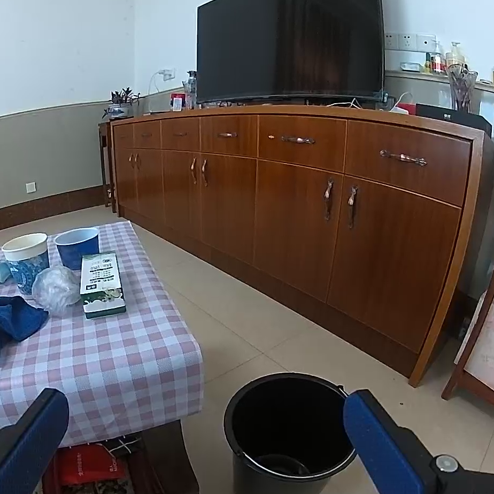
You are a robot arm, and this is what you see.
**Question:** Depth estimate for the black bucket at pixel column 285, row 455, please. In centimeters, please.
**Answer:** 67.4 cm

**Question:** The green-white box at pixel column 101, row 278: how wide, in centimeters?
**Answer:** 5.3 cm

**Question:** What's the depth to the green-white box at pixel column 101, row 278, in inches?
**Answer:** 16.4 in

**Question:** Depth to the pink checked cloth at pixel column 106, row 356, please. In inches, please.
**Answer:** 13.1 in

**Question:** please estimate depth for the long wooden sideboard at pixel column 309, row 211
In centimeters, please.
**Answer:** 104.3 cm

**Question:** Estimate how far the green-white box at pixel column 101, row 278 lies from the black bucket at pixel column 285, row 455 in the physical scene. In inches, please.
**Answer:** 22.2 in

